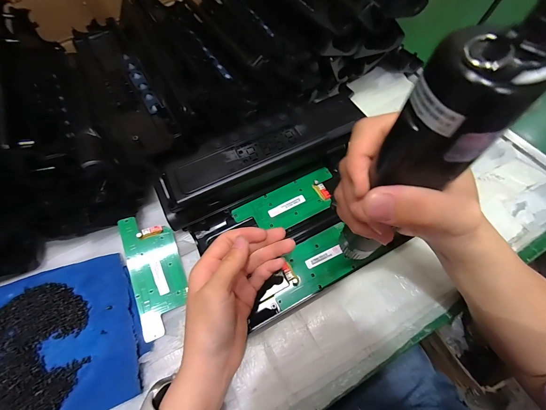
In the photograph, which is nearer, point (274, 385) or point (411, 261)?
point (274, 385)

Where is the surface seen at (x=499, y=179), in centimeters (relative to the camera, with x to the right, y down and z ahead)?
(29.0, -3.3, 34.3)

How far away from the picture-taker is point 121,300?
0.966ft

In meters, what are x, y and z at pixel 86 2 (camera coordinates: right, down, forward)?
(-0.514, -0.558, 0.740)

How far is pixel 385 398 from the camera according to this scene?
1.216 ft

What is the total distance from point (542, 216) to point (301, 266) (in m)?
0.30

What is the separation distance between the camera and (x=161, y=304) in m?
0.29

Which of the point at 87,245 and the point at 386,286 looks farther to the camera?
the point at 87,245

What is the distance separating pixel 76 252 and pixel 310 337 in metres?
0.30

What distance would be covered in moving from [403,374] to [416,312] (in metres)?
0.17

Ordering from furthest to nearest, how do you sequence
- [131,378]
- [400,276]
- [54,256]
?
[54,256] > [400,276] > [131,378]

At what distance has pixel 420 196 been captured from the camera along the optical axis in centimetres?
12.5

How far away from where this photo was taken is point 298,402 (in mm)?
253

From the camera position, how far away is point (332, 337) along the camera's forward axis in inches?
10.84

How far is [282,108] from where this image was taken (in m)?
0.34

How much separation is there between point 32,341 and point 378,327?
1.182 ft

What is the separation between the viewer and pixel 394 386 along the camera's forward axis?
0.38 metres

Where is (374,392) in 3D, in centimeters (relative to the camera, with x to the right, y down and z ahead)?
(14.2, 26.2, 37.6)

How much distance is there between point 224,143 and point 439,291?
29.3 centimetres

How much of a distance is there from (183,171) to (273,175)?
0.10 m

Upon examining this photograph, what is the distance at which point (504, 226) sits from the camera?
1.061 feet

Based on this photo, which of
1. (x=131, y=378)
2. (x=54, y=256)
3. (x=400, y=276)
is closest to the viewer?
(x=131, y=378)
